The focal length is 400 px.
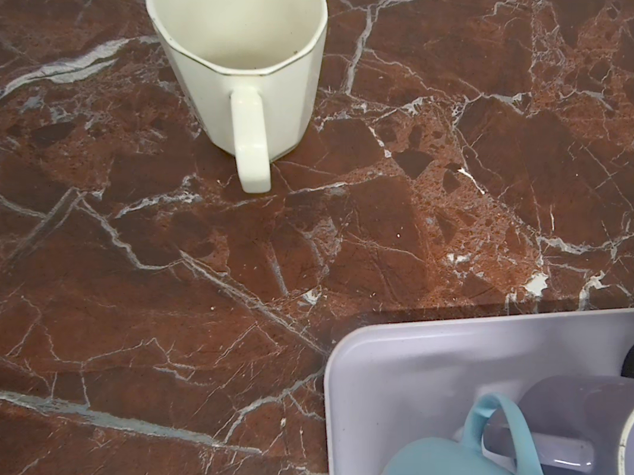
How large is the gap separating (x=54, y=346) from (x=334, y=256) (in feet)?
0.600

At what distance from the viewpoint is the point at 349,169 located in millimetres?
307

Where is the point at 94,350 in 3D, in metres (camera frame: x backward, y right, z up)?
(-0.259, -0.137, -0.067)

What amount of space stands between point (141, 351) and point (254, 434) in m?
0.087

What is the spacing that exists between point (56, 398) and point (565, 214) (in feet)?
1.245

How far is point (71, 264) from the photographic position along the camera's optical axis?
27.4 centimetres

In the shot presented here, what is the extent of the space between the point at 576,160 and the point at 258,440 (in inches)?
12.72

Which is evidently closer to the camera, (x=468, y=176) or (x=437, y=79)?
(x=468, y=176)

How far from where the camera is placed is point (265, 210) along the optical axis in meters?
0.294

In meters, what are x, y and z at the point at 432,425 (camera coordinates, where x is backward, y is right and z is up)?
(-0.253, 0.079, -0.119)

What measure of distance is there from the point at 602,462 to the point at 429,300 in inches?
5.33

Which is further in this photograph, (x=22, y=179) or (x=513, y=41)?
(x=513, y=41)

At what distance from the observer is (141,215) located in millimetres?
287

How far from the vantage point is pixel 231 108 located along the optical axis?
0.661 feet

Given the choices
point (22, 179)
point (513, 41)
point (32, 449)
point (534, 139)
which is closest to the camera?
point (32, 449)

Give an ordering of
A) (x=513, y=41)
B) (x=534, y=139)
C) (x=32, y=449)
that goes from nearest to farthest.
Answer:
(x=32, y=449) → (x=534, y=139) → (x=513, y=41)

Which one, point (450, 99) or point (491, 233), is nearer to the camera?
point (491, 233)

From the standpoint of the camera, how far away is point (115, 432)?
0.246 m

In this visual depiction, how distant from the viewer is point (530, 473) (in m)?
0.169

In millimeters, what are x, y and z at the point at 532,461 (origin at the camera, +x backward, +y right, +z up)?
(-175, 105, -102)

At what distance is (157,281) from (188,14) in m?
0.149

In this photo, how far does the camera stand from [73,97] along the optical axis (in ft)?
1.013

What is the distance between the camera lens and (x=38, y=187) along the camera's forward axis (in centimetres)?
28.8
